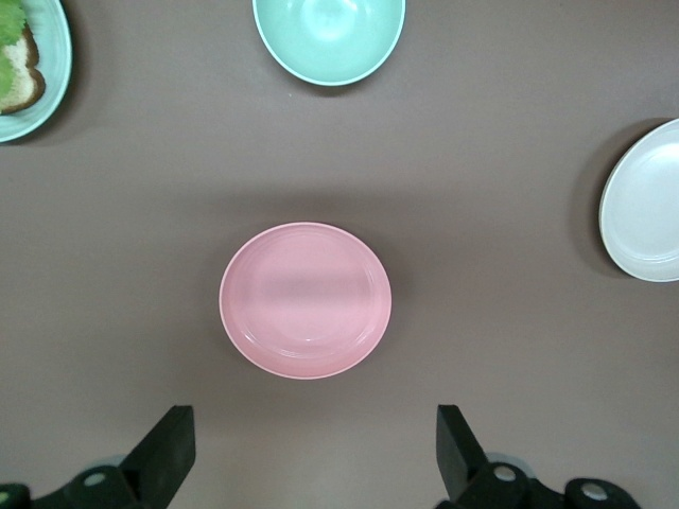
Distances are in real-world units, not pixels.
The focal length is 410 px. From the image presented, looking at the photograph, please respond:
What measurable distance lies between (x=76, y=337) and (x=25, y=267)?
99 mm

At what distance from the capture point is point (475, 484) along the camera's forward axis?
0.334 feet

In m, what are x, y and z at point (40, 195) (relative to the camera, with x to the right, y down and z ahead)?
(-0.329, -0.069, 0.443)

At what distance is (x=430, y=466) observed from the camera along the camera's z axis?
0.59m

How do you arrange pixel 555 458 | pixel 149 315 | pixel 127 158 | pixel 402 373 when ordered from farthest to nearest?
pixel 555 458
pixel 402 373
pixel 149 315
pixel 127 158

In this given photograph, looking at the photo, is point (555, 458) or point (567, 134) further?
point (555, 458)

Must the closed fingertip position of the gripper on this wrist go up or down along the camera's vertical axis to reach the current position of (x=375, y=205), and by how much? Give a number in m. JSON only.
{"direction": "up", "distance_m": 0.124}

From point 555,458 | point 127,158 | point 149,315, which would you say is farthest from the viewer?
point 555,458

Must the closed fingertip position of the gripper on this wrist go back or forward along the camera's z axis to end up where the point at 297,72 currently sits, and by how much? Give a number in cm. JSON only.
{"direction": "forward", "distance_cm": 21.6}

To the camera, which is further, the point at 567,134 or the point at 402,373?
the point at 402,373

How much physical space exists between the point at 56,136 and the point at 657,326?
0.77m

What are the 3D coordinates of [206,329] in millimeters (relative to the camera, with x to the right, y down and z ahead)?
(-168, 86, 505)

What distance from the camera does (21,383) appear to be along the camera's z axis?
50.6cm

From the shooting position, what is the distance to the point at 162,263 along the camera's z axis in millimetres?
476

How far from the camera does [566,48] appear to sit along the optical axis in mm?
438

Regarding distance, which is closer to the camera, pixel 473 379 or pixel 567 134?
pixel 567 134

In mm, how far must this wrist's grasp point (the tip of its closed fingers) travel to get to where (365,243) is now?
335

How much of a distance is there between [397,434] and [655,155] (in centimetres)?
47.3

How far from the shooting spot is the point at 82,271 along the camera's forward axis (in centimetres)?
47.2

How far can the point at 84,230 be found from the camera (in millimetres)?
458

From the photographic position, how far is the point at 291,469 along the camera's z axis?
1.886ft

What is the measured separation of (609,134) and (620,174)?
48 millimetres

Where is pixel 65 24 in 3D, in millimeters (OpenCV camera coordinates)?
(-257, -217, 378)

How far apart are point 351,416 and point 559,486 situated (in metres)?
0.35

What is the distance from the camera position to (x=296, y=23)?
15.76 inches

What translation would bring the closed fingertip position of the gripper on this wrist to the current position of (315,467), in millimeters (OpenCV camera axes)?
(-28, 231, 413)

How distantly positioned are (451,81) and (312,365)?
366 mm
